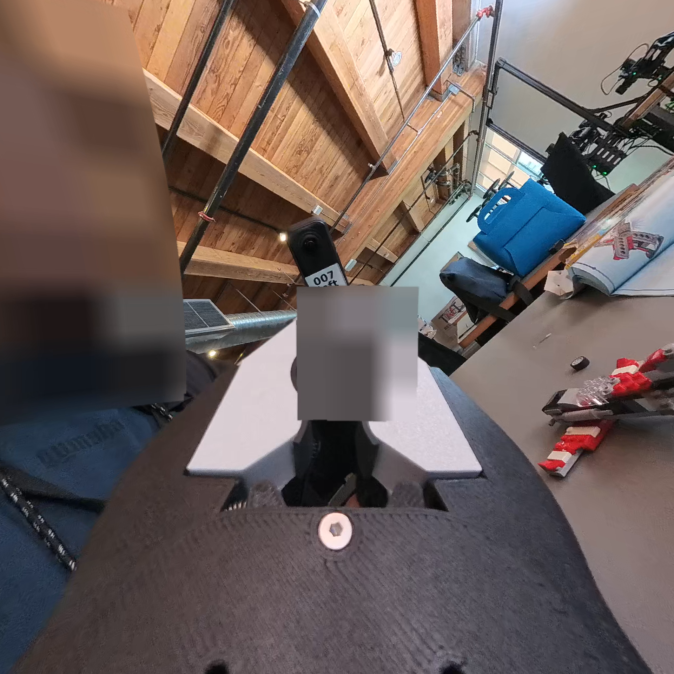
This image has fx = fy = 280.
What's the camera's distance to the spot at (265, 274)?
Answer:
Looks like 4.21 metres.
Find the distance between the spot at (449, 73) and the camera.
Answer:
That's 3.94 metres.
Where along the depth axis is the instruction booklet near (634, 263), counting from the camera?
Answer:
The camera is 0.33 metres from the instruction booklet near (634, 263).
What is the depth value of the spot at (228, 492)?
Answer:
The depth is 0.06 metres.
how far apart the spot at (449, 73) and the instruction booklet near (634, 263)
Answer:
approx 5.24 metres
So how much further back is the spot at (659, 158) than the spot at (23, 599), then?
Answer:
The gap is 2.70 metres.
What's the distance from my viewpoint to the spot at (480, 49)?
Answer:
The spot at (480, 49) sits about 3.84 metres away.
The spot at (265, 274) and the spot at (480, 49): distance?
Answer:
It's about 4.26 metres.
